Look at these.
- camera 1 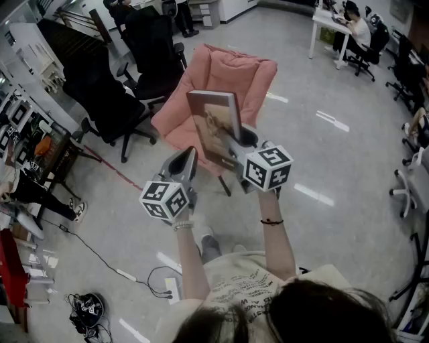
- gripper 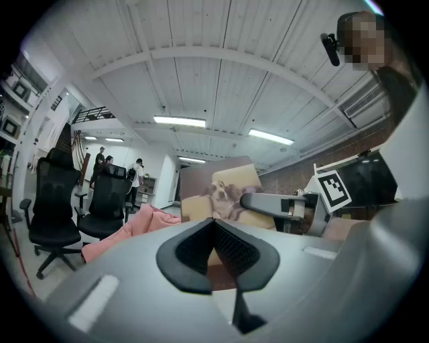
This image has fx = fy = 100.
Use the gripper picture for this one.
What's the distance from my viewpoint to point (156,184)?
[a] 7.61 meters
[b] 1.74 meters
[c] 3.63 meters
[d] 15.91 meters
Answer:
[c] 3.63 meters
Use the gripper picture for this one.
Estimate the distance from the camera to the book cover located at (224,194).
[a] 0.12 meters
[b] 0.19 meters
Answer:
[b] 0.19 meters
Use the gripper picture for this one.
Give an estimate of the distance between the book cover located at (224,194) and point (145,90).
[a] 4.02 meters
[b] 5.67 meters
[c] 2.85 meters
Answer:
[c] 2.85 meters
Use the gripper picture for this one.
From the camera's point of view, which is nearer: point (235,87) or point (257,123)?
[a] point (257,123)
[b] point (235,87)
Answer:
[b] point (235,87)
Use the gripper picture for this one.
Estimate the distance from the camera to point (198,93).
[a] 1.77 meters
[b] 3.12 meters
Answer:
[a] 1.77 meters
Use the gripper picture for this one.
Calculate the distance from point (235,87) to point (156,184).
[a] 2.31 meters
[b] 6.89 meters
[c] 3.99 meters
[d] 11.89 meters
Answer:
[c] 3.99 meters
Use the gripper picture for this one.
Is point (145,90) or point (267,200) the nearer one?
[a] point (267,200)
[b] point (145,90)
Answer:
[a] point (267,200)
